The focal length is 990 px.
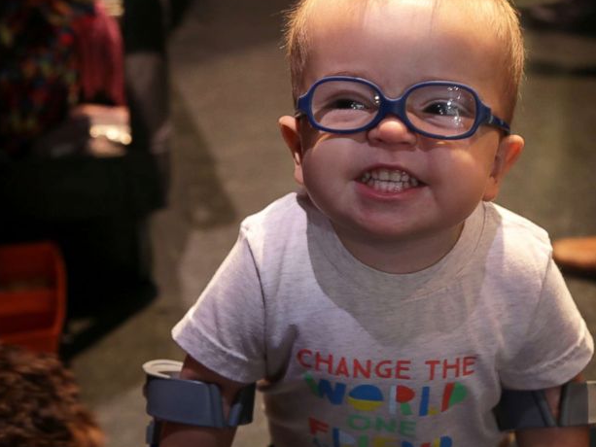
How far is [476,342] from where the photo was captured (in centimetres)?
86

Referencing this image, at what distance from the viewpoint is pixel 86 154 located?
5.43 ft

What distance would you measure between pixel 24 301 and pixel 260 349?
2.74 feet

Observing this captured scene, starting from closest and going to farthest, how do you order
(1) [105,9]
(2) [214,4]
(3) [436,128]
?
(3) [436,128] < (1) [105,9] < (2) [214,4]

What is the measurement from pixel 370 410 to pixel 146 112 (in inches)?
34.3

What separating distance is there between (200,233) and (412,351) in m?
1.15

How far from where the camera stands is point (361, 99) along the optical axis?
0.76 meters

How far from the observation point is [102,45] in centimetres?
176

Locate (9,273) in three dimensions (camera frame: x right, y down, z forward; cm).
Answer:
(-49, 9, 171)

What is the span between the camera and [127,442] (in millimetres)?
1391

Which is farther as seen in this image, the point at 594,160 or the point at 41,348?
the point at 594,160

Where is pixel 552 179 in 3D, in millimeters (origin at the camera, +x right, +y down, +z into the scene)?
(558, -97, 2164)

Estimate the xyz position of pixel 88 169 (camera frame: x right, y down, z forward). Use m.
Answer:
(-0.34, -0.09, 1.64)

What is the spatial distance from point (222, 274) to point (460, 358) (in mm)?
221

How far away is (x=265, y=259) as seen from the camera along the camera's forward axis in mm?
867

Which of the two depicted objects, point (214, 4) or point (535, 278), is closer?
point (535, 278)

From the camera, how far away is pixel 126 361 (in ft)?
5.16

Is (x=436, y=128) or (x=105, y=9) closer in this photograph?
(x=436, y=128)

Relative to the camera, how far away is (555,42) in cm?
303

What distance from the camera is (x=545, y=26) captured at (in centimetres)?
315

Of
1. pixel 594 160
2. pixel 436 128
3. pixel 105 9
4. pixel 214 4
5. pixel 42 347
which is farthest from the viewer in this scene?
pixel 214 4

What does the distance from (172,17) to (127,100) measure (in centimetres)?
173

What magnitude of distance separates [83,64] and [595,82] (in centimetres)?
156
